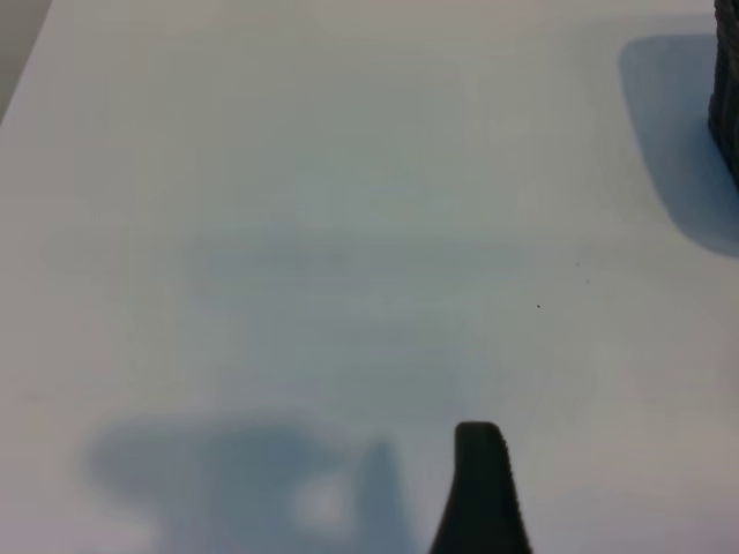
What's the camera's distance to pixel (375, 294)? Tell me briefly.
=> It's roughly 0.267 meters from the lens.
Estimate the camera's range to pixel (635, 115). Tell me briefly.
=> Approximately 0.329 meters.
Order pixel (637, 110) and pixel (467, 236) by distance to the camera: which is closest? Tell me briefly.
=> Pixel (467, 236) is nearer the lens.
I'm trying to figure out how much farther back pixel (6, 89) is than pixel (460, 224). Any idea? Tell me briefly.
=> Pixel (6, 89) sits 0.056 meters further back.
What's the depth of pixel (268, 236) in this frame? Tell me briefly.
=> Roughly 0.284 meters from the viewpoint.
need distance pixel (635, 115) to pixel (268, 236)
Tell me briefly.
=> Best guess: 0.210 meters.
